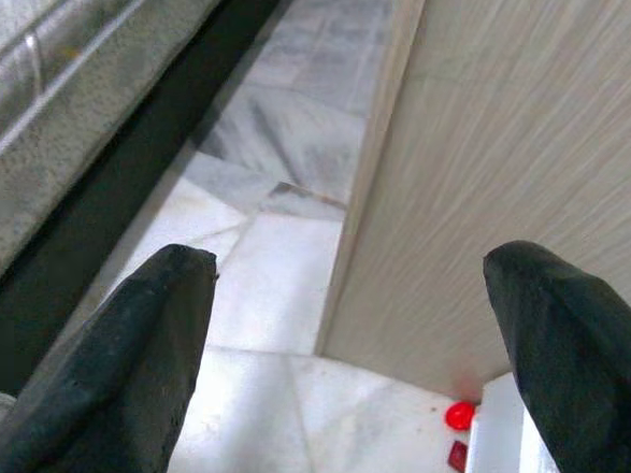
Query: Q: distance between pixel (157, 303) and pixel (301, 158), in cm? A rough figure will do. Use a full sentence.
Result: A string stretched from pixel (157, 303) to pixel (301, 158) would measure 91 cm.
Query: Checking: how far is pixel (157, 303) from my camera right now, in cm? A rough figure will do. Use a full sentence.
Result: The distance from the camera to pixel (157, 303) is 7 cm.
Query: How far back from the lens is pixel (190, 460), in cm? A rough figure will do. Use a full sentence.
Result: Pixel (190, 460) sits 66 cm from the camera.
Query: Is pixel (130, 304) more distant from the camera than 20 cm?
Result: no
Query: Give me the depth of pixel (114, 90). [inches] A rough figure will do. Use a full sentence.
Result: Along the camera's viewing axis, pixel (114, 90) is 28 in out.
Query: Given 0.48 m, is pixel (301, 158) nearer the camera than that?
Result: no
